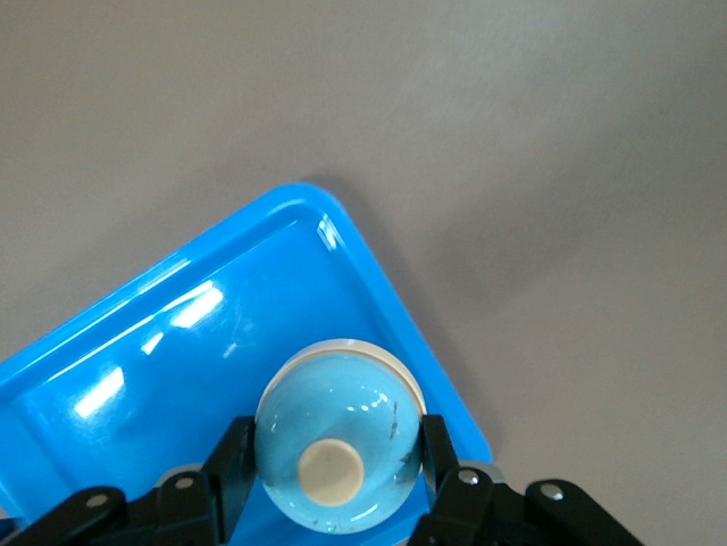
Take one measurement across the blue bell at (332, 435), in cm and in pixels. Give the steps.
True span ≈ 5.3 cm
Opposite edges: (255, 428), (419, 443)
Span in the image = √((419 − 255)² + (443 − 428)²) = 165 px
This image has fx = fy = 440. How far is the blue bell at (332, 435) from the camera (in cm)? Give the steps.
Depth = focal length × true span ÷ span in the image = 440 × 5.3 ÷ 165 = 14.1 cm
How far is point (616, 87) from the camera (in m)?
0.309
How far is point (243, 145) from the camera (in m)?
0.316
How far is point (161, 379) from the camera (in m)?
0.337
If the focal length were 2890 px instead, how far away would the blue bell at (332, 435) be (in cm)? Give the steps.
Depth = focal length × true span ÷ span in the image = 2890 × 5.3 ÷ 165 = 92.8 cm
